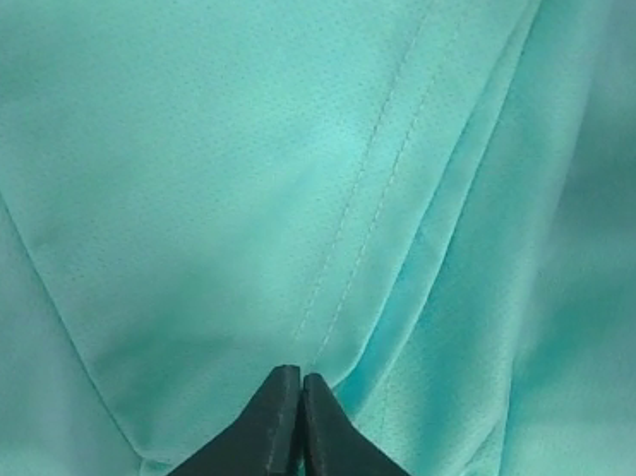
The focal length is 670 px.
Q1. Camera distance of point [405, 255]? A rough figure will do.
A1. 16 centimeters

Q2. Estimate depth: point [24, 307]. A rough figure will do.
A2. 15 centimeters

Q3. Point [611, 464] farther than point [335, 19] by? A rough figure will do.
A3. 3 centimeters

